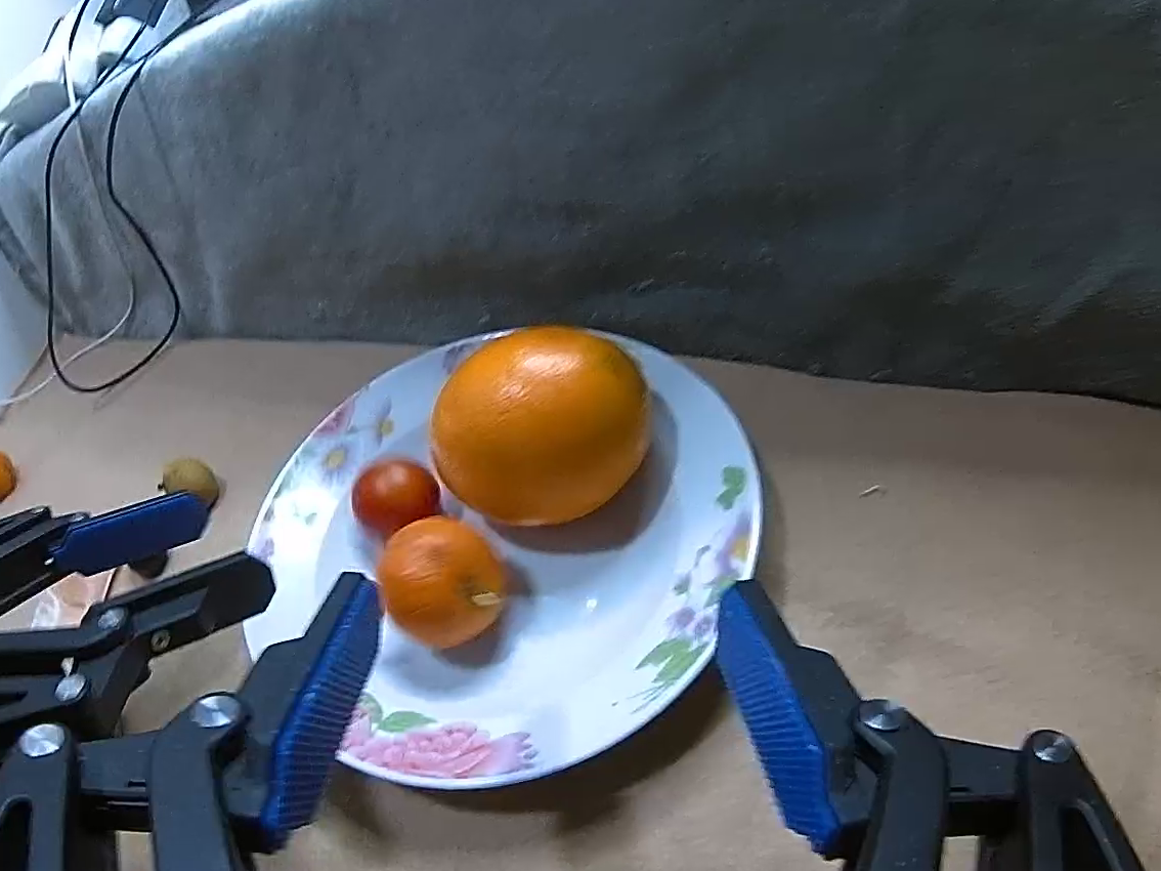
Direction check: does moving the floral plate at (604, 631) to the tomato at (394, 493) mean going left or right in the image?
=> Left.
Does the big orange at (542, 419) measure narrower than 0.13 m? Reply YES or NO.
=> YES.
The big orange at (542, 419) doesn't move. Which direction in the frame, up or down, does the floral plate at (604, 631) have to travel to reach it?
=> Up.
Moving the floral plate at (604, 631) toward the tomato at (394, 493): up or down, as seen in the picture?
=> Up.
